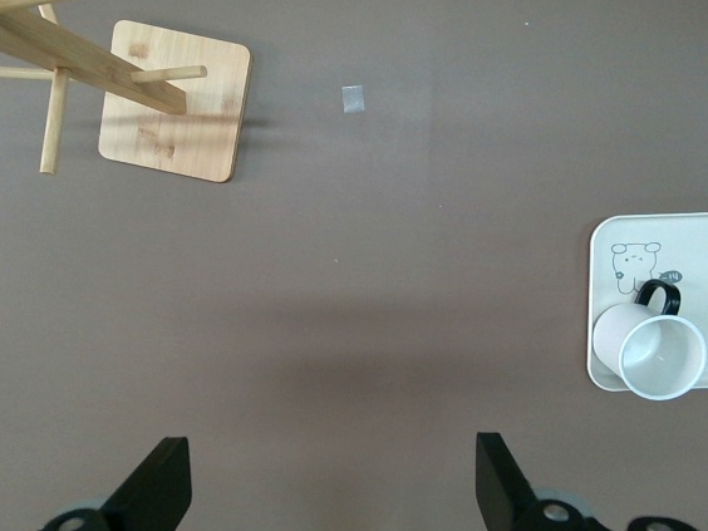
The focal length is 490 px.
Would you say the cup sits under 0.3 m away from the camera? no
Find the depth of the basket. I can't spot any basket.
what depth is point column 619, row 379 at 0.599 m
Tell me the distance between the camera and point column 547, row 216. 0.579 m
